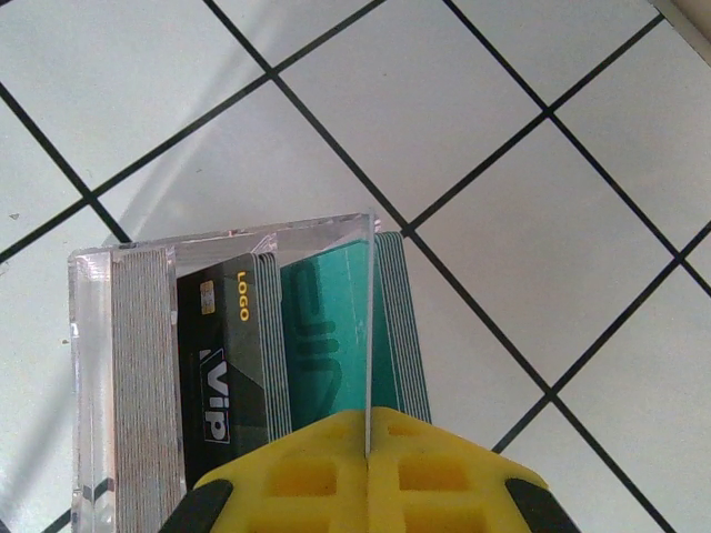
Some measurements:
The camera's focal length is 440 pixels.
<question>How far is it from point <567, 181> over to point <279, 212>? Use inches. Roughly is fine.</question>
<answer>~6 in</answer>
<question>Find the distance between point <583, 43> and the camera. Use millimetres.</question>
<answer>~235 mm</answer>
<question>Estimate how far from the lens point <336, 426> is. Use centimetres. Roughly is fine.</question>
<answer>~8 cm</answer>
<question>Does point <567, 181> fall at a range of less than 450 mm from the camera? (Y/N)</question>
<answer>Y</answer>
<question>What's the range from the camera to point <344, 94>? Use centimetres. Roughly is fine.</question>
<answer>~21 cm</answer>
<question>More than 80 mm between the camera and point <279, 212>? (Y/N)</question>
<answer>Y</answer>
